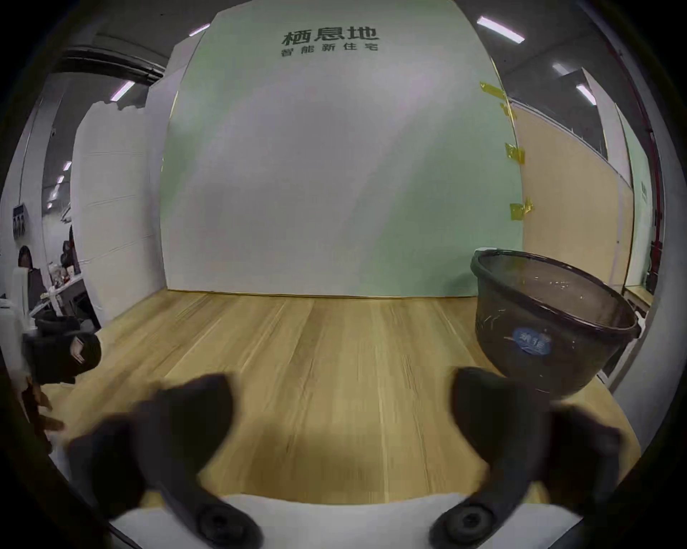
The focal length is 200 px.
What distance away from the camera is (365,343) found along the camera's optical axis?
349mm

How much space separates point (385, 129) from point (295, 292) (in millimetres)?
480

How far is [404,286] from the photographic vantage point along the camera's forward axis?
0.503 metres

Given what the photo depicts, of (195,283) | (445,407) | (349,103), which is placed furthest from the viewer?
(195,283)

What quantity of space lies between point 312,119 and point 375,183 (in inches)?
9.36

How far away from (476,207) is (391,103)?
35.1 centimetres

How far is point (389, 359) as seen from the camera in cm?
30.9

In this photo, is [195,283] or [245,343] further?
[195,283]

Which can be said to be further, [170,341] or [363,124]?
[363,124]

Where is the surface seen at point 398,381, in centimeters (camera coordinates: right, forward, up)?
(7.9, 26.3, -15.4)

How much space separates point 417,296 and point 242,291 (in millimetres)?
478

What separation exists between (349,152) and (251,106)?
327 millimetres

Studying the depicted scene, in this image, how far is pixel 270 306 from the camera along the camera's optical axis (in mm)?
474

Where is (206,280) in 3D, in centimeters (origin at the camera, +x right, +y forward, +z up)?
(-41.2, 52.5, -1.6)

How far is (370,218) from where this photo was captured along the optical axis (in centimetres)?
46.9

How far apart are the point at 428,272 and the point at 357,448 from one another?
42.8cm

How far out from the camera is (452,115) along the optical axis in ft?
1.280

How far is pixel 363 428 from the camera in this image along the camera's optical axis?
19.5 centimetres

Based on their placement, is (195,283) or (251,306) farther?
(195,283)

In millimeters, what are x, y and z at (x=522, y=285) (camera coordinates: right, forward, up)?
(427, 364, -25)

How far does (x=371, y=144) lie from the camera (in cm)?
42.8

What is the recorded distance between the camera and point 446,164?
16.79 inches

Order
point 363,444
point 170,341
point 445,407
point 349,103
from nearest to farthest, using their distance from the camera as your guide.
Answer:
point 363,444 → point 445,407 → point 170,341 → point 349,103
